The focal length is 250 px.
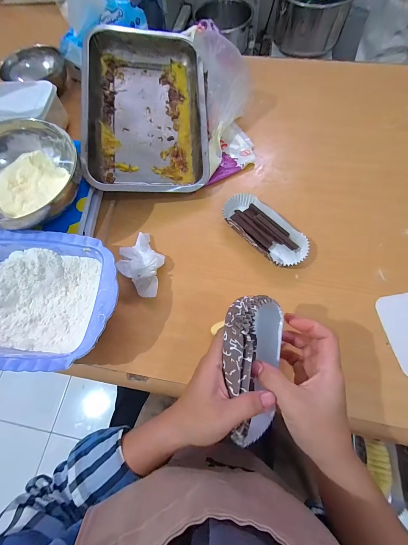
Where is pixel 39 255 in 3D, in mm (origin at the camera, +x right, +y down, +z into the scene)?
(-236, -25, 359)

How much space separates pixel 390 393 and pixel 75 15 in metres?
0.811

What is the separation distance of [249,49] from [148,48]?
1452 millimetres

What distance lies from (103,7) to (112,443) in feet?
2.496

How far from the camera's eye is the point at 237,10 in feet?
4.522

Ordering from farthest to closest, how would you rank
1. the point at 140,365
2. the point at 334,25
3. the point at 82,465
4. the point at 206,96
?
the point at 334,25 > the point at 206,96 > the point at 140,365 > the point at 82,465

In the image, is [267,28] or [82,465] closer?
[82,465]

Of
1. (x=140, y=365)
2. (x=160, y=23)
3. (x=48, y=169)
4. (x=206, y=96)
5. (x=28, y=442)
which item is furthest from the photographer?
(x=160, y=23)

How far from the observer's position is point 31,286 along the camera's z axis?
357mm

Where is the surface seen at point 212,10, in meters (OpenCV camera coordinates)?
(0.046, -1.455, 1.393)

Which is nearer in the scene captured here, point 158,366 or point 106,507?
point 106,507

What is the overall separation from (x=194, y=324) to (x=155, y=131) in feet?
1.155

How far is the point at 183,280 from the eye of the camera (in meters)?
0.390

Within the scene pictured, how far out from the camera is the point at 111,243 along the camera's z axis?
16.18 inches

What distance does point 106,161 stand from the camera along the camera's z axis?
0.430 meters

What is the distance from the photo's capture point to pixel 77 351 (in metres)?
0.295

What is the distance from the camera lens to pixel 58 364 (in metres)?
0.288

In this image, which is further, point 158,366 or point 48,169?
point 48,169

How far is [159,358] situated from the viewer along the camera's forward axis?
0.348 metres

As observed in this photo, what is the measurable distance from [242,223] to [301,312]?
16.6 centimetres

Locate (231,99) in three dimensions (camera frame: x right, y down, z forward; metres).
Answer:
(0.051, -0.317, 0.459)

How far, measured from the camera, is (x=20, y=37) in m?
0.762

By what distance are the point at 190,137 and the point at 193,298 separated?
0.300 metres
